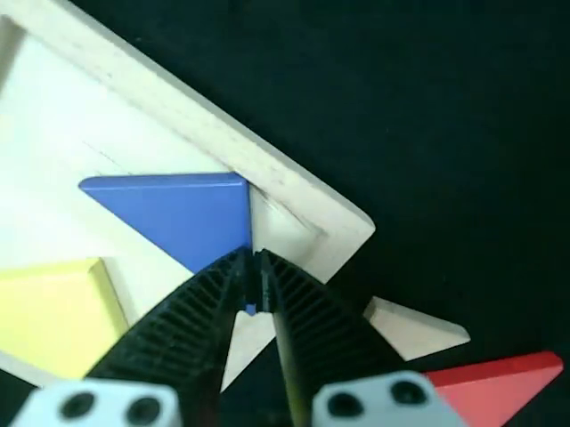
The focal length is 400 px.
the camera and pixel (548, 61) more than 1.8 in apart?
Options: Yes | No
Yes
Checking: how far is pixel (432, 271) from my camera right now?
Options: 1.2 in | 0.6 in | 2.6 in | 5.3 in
5.3 in
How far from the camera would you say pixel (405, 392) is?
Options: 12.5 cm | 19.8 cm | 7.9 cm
7.9 cm
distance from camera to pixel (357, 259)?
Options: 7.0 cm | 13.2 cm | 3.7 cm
13.2 cm
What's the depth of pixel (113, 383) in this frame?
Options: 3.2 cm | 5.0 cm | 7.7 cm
7.7 cm
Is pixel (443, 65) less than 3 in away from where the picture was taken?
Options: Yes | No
No
